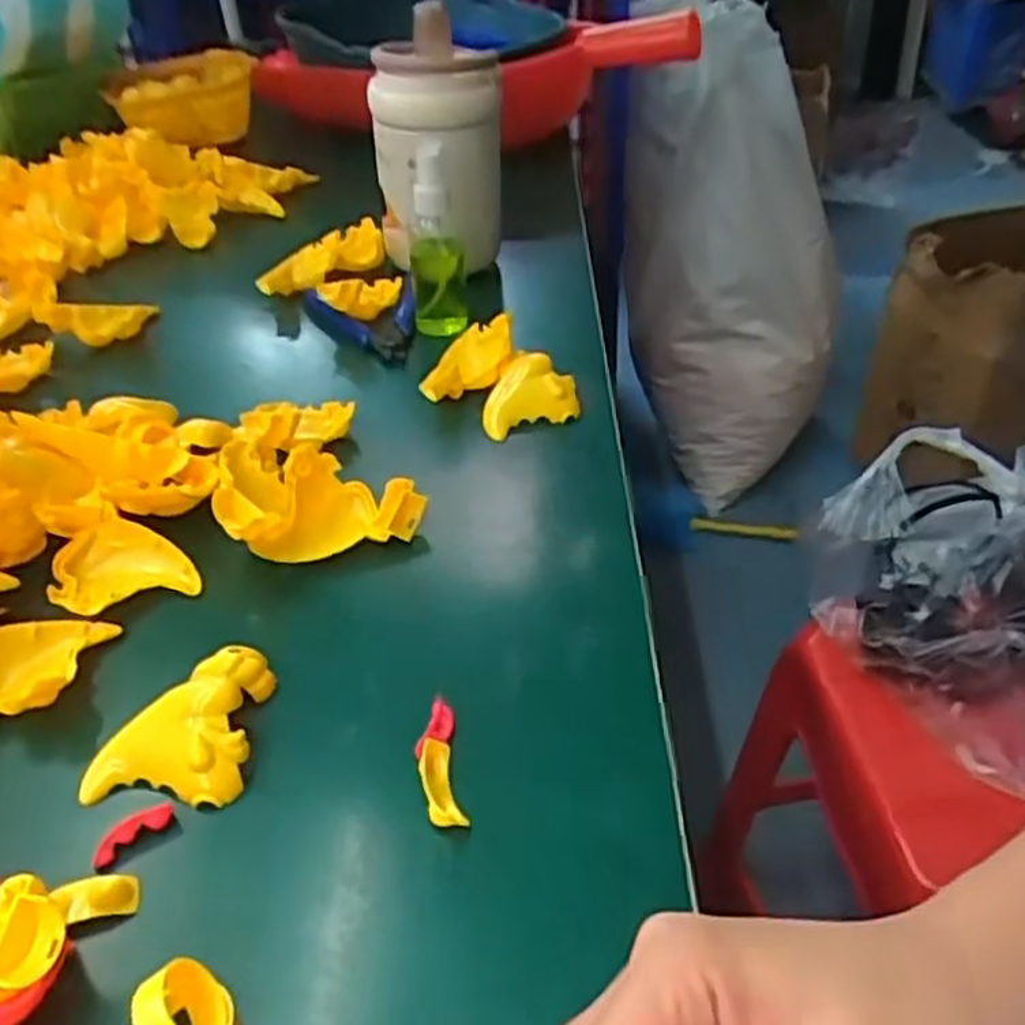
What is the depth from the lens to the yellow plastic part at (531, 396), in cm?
53.3
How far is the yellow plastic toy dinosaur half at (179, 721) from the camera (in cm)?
34.7
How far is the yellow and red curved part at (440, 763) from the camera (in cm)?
33.8
